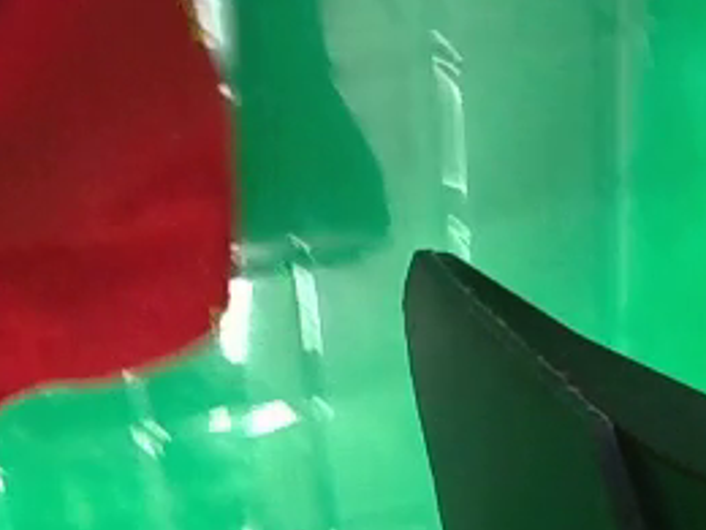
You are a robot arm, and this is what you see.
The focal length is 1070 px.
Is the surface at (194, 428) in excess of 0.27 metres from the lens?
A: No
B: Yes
A
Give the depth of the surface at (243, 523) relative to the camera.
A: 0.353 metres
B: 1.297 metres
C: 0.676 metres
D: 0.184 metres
D
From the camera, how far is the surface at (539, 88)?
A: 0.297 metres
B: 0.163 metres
B
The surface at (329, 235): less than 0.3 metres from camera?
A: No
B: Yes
B
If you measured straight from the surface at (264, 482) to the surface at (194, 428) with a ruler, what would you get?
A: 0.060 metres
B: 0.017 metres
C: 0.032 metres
B
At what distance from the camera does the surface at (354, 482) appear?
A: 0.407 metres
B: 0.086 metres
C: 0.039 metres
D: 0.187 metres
D
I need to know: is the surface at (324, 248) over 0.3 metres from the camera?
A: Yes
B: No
B
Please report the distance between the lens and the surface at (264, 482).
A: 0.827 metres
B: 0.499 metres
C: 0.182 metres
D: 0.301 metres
C
